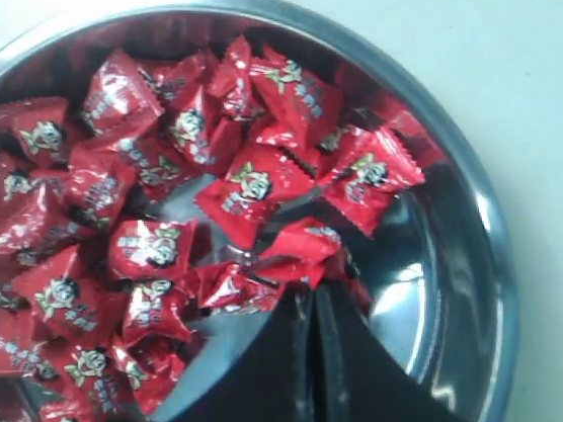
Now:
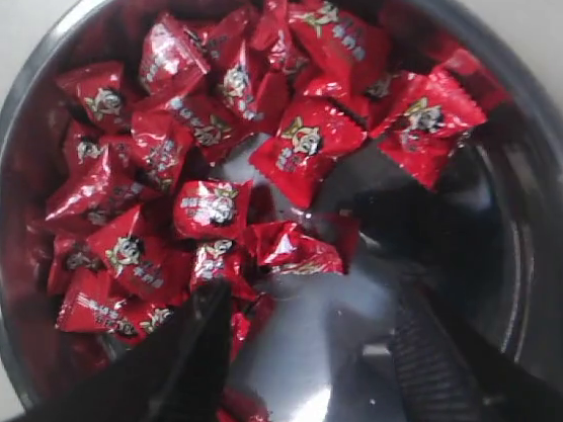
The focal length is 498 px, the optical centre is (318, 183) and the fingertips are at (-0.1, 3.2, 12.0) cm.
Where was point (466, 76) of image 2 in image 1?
[409, 137]
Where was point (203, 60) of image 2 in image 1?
[156, 102]
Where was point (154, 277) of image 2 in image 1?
[87, 320]
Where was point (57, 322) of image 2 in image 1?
out of view
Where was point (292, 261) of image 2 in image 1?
[235, 303]
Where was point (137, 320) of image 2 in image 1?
[61, 363]
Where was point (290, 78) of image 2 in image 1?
[244, 125]
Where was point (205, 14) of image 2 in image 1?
[160, 55]
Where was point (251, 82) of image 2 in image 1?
[206, 127]
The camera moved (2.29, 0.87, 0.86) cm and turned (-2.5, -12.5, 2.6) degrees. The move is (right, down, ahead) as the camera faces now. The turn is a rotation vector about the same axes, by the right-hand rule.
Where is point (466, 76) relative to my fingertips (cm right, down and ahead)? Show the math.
In image 1: (409, 137)
Lens distortion: small
With the camera's turn undone = (409, 137) rotated by (2.5, 12.5, -2.6) degrees = (526, 104)
Disparity in x = 526 − 466 = 60 px
Pixels from centre = 526 − 318 = 208 px
Depth = (focal length × move right − pixels from centre × move ahead) ÷ disparity = (498 × 2.29 − 208 × 0.86) ÷ 60 = (1140.42 − 178.88) ÷ 60 = 961.54 ÷ 60 = 16.0 cm
Right of the camera = (x − centre x) × depth ÷ focal length = (466 − 318) × 16.0 ÷ 498 = 4.8 cm
Down from the camera = (y − centre y) × depth ÷ focal length = (76 − 183) × 16.0 ÷ 498 = -3.4 cm
From the fingertips = (right, down, depth) − fingertips = (4.8, -3.4, 16.0) − (-0.1, 3.2, 12.0) = (4.9, -6.6, 4.0) cm
Is that point where the fingertips would close? no
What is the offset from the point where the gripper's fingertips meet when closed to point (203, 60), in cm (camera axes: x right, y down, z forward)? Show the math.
In image 1: (156, 102)
Lens distortion: small
With the camera's turn undone = (156, 102) rotated by (2.5, 12.5, -2.6) degrees = (265, 88)
Disparity in x = 265 − 203 = 62 px
Pixels from centre = 265 − 318 = -53 px
Depth = (focal length × move right − pixels from centre × move ahead) ÷ disparity = (498 × 2.29 − (-53) × 0.86) ÷ 62 = (1140.42 − (-45.58)) ÷ 62 = 1186 ÷ 62 = 19.1 cm
Right of the camera = (x − centre x) × depth ÷ focal length = (203 − 318) × 19.1 ÷ 498 = -4.4 cm
Down from the camera = (y − centre y) × depth ÷ focal length = (60 − 183) × 19.1 ÷ 498 = -4.7 cm
From the fingertips = (right, down, depth) − fingertips = (-4.4, -4.7, 19.1) − (-0.1, 3.2, 12.0) = (-4.3, -7.9, 7.1) cm
Is that point where the fingertips would close? no
